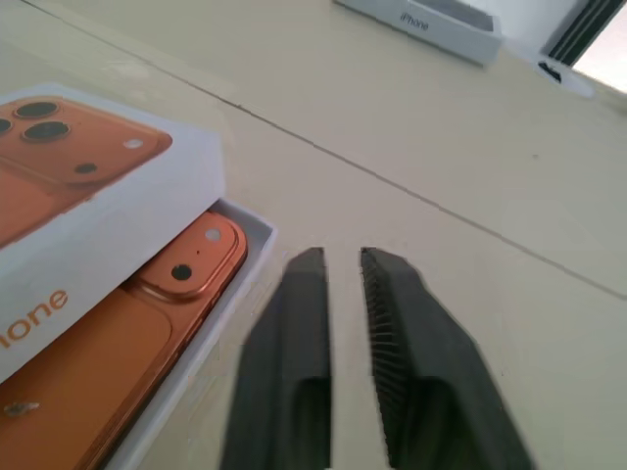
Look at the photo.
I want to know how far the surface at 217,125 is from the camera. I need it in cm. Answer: ~24.2 cm
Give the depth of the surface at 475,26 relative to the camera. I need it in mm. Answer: ~424 mm
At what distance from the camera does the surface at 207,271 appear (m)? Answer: ~0.143 m
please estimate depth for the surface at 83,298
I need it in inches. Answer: ~4.4 in
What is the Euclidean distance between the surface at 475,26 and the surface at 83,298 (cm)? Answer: ~47.0 cm
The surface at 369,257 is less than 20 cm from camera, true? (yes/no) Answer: yes
